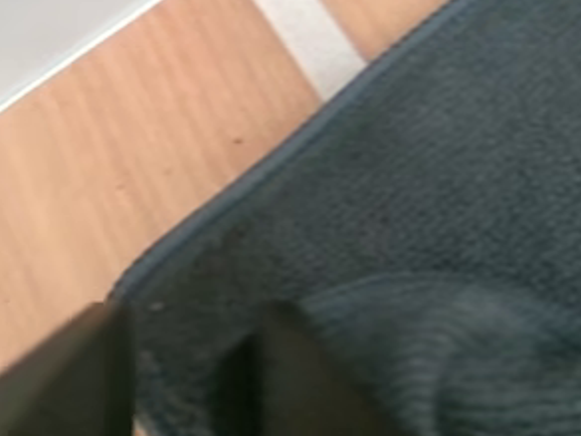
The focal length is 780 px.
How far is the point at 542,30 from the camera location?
0.147 m

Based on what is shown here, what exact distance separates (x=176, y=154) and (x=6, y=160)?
0.040 metres

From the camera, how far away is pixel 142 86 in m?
0.166

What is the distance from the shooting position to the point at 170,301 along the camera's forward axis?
6.02 inches

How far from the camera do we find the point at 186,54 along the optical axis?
165mm

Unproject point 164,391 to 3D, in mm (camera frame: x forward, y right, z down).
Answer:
(149, -24, 32)

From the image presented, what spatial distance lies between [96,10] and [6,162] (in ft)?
0.130

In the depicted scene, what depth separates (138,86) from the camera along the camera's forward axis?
0.166 meters

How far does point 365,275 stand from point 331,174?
0.067 ft

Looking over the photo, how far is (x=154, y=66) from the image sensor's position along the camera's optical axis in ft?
0.545

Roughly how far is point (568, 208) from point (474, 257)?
19 mm

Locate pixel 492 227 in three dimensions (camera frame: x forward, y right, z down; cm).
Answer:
(14.6, 3.8, 0.2)

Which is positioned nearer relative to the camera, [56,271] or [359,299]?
[359,299]

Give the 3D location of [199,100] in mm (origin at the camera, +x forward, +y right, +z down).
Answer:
(163, -19, -25)

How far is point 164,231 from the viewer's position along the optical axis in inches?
6.38

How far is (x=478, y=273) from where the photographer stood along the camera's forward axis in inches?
5.74

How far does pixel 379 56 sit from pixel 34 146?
7.8 cm

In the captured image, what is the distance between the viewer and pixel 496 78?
148 millimetres

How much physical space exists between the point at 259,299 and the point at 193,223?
0.066 ft
